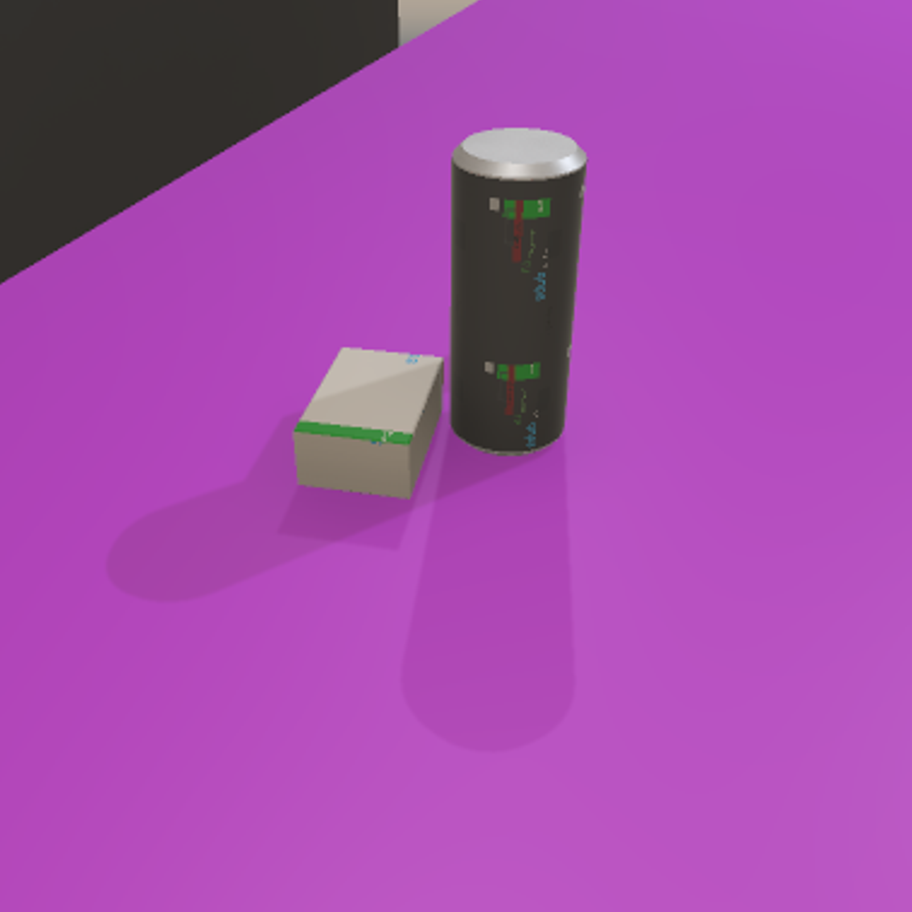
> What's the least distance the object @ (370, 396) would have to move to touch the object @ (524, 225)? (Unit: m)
0.006
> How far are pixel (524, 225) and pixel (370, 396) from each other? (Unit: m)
0.103
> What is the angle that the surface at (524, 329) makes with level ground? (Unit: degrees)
90
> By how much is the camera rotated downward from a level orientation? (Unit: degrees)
36
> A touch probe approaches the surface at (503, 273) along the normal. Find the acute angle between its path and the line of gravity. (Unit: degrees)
90
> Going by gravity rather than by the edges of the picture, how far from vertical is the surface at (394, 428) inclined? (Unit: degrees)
89
